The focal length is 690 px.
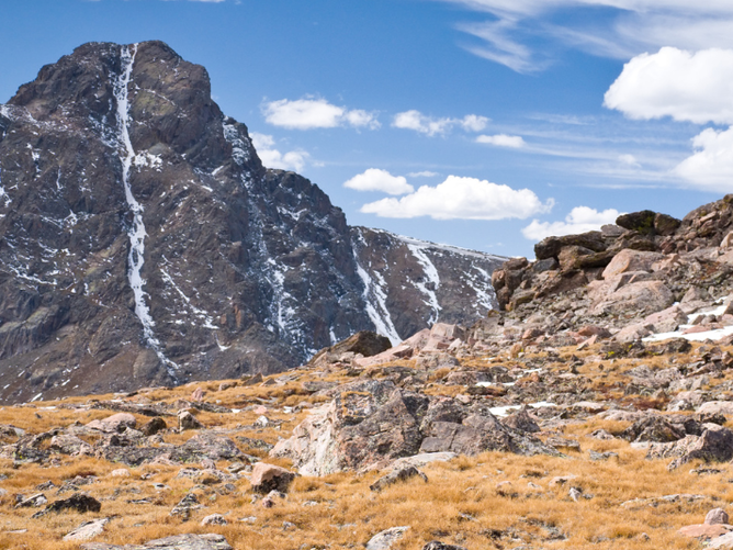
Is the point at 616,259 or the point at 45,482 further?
the point at 616,259

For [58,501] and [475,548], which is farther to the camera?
[58,501]

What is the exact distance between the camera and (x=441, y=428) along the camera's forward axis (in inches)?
1075

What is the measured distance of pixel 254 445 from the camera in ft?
104

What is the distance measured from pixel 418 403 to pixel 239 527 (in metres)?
11.9

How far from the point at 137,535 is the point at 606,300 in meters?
60.1

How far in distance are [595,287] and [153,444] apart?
55.3 metres

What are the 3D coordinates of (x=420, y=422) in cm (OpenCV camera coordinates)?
(228, 605, 2782)

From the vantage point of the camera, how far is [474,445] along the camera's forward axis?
2623 cm

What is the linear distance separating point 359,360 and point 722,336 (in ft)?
112

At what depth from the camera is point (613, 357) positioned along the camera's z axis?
48.8 metres

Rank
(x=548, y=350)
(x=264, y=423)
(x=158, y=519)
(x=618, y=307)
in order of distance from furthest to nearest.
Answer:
(x=618, y=307) > (x=548, y=350) > (x=264, y=423) > (x=158, y=519)

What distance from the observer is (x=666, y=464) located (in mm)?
22644

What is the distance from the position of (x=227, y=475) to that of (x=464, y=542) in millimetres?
11197

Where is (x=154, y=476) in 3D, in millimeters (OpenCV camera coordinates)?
(-7560, 7328, 25434)

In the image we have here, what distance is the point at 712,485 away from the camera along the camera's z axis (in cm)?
1961

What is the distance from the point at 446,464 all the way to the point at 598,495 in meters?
5.86

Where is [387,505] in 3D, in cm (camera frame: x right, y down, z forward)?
(66, 675, 1979)

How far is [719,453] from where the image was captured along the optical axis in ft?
74.3

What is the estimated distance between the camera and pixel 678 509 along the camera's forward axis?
1798 cm

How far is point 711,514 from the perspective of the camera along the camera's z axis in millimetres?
16474

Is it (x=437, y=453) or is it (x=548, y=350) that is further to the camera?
(x=548, y=350)

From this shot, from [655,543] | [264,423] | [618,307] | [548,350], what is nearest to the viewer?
[655,543]
